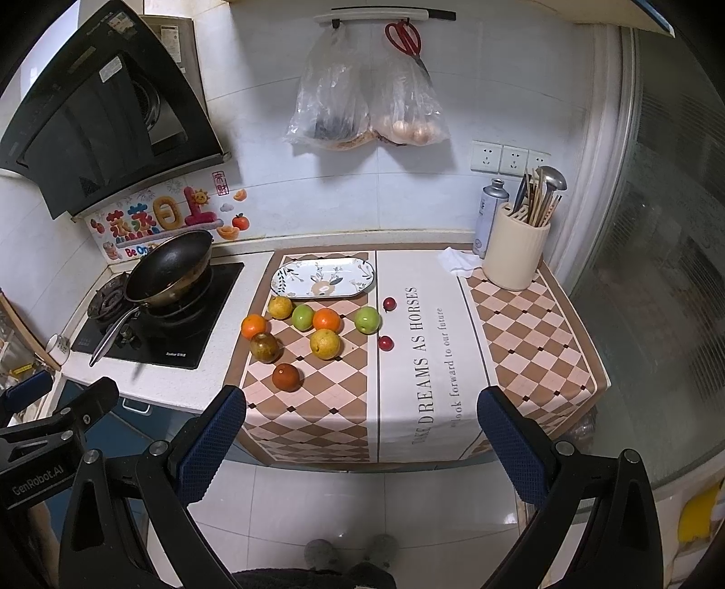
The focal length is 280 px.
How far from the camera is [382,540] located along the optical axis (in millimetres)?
838

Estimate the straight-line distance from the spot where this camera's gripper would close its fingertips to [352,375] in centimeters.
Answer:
43.2

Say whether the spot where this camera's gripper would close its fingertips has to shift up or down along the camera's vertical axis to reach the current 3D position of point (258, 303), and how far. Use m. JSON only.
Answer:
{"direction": "up", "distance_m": 0.050}

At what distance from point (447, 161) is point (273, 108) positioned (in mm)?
483

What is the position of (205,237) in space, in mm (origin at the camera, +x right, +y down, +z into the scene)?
(-447, -205, 711)

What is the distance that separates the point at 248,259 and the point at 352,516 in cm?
107.0

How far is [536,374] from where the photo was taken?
20.09 inches

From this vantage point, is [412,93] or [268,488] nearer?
[412,93]

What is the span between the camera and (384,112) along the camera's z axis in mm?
528

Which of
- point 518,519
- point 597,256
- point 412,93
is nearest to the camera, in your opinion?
point 412,93

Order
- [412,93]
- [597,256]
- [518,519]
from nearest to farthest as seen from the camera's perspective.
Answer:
[412,93] → [597,256] → [518,519]

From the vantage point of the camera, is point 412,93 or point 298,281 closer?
point 412,93

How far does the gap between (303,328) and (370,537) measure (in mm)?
928

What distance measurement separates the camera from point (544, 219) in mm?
550

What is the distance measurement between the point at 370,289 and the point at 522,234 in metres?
0.409

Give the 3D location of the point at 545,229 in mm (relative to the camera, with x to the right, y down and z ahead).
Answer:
(444, -189, 551)

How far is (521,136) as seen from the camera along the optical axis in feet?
1.891

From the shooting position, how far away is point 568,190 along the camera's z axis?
62.9 cm

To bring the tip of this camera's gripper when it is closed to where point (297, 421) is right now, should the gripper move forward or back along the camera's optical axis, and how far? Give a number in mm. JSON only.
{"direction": "forward", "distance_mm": 364}

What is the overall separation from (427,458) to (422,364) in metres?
0.296

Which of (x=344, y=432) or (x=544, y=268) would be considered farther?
(x=544, y=268)

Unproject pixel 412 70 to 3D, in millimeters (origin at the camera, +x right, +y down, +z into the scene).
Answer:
(115, -523, 446)

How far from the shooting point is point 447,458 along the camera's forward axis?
65.0 centimetres

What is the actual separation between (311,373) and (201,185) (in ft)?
2.178

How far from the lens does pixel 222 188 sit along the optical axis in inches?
28.65

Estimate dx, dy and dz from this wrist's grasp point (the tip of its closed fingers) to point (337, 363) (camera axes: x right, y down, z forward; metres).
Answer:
(-0.049, 0.076, 0.442)

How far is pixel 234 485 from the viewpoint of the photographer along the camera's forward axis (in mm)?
1003
